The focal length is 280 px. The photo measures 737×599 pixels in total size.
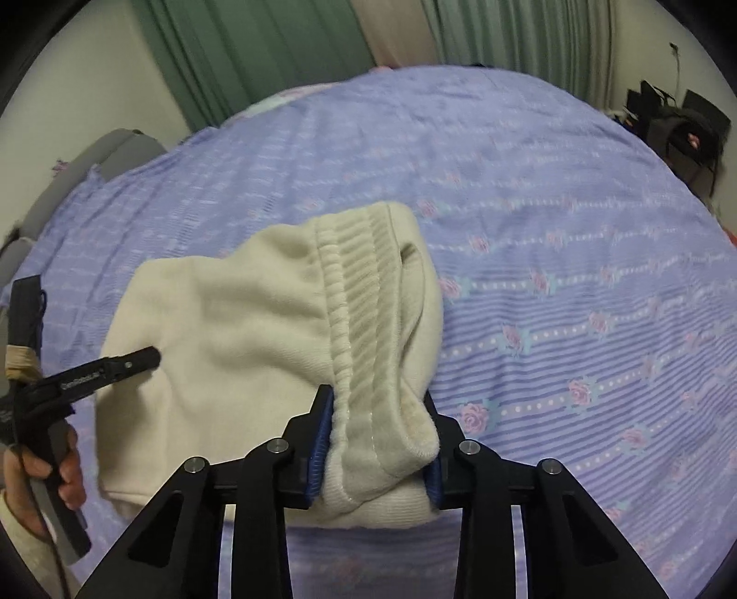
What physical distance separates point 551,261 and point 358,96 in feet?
2.374

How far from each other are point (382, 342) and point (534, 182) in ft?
1.025

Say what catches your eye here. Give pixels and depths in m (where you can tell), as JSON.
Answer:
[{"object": "pants", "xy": [231, 323]}, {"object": "bedspread", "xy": [552, 207], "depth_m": 0.253}]

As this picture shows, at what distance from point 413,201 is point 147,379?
30.9 centimetres

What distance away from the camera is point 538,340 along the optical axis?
183 mm

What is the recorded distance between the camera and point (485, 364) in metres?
0.183

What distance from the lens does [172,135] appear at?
1452mm

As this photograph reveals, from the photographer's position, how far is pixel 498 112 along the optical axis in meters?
0.424

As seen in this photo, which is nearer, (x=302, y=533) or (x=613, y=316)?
(x=302, y=533)

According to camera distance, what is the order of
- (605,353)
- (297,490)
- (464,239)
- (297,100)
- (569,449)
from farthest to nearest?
(297,100), (464,239), (605,353), (569,449), (297,490)

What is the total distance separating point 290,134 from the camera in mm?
504

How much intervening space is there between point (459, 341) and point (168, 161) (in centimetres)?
121.4

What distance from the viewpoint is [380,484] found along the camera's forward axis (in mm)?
79

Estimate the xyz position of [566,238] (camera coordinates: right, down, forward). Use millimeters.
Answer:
(194, -77, 227)

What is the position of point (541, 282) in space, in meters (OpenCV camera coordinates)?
(0.143, -0.028, 0.208)

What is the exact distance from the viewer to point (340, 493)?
8.4 centimetres

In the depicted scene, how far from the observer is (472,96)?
50.9cm

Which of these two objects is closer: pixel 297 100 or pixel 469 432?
pixel 469 432
